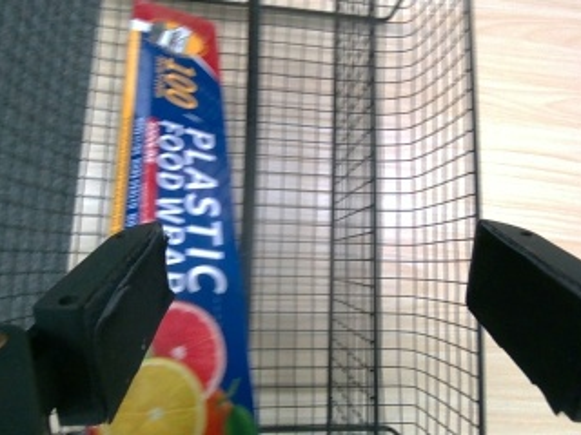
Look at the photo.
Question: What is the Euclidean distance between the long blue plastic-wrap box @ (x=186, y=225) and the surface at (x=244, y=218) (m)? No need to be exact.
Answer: 0.11 meters

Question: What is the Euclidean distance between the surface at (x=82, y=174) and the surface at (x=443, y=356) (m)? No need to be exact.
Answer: 0.33 meters

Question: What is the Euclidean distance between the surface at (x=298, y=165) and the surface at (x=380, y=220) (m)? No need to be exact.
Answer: 0.08 meters

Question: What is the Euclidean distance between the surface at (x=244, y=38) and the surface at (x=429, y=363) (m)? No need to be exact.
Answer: 0.31 meters

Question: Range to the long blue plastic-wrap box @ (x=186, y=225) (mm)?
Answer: 158 millimeters

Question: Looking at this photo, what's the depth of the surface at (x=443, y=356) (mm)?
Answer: 335 millimeters

